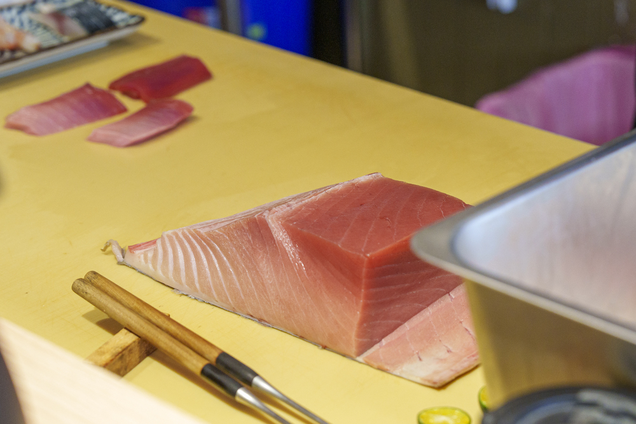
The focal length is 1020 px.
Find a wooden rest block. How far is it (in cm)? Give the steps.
Position in the image: (121, 353)
Opposite edges: (86, 360), (151, 344)
Size in the image = √((151 - 86)² + (360 - 344)²) = 67 px
Actual size ≈ 4.4 cm
Distance = focal length · actual size / size in the image = 1020 · 4.4 / 67 = 67.0 cm
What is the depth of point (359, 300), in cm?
68.0
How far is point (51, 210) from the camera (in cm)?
87.7
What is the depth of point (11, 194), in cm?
90.6
